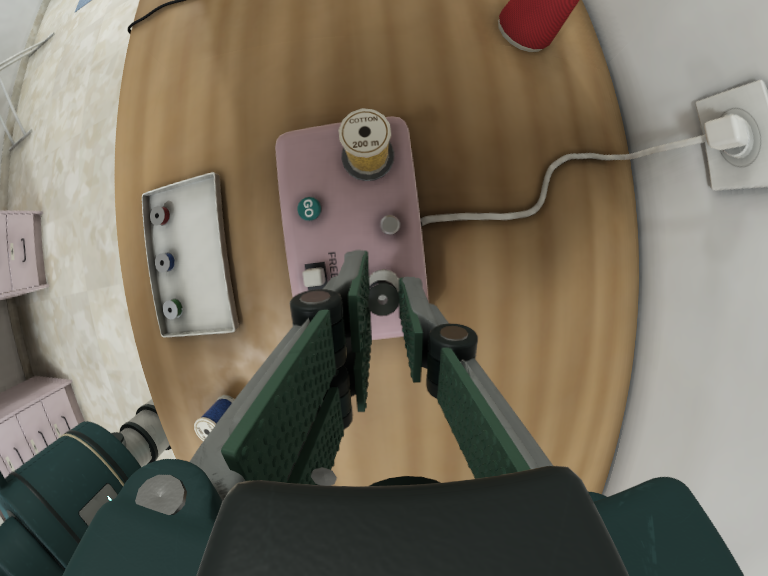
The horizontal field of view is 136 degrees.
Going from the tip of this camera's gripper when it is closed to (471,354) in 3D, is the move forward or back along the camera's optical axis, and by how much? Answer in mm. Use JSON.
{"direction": "back", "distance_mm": 56}

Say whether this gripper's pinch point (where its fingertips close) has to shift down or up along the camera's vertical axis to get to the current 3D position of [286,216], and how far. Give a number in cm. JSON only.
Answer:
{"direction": "up", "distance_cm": 6.9}

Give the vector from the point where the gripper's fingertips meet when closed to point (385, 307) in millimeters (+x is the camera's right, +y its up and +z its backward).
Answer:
(0, 2, -19)

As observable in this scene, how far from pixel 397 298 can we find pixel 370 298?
0.016m

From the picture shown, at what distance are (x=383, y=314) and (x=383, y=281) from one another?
0.021 meters

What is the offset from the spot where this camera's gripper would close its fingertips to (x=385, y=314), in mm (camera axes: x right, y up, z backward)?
(0, -2, -20)

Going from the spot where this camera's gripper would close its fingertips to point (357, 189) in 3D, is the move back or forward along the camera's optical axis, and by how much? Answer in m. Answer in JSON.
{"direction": "forward", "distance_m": 0.059}

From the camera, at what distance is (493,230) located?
294 mm

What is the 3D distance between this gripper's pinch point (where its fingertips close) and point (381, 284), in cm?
2.3

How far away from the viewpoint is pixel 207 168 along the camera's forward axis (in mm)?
281

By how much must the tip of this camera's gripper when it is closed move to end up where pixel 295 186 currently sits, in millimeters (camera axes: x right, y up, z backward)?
(-69, 92, -58)

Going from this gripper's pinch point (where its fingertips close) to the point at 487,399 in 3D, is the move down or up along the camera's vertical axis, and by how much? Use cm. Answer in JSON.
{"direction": "down", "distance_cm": 1.9}

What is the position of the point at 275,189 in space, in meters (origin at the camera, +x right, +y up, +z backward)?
(-0.103, 0.094, -0.286)

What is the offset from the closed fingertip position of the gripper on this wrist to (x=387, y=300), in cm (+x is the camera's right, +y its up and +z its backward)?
(0.1, 0.7, -1.8)

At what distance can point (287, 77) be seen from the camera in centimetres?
26.8

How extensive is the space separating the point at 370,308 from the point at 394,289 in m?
0.018

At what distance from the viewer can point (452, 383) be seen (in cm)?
10.7

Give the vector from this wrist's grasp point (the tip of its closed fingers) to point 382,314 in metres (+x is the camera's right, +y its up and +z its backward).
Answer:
(-0.002, -0.002, -0.020)

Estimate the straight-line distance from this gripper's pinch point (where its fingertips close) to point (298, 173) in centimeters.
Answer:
13.4

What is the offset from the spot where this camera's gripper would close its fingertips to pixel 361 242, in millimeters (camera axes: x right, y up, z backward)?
(-18, 48, -65)
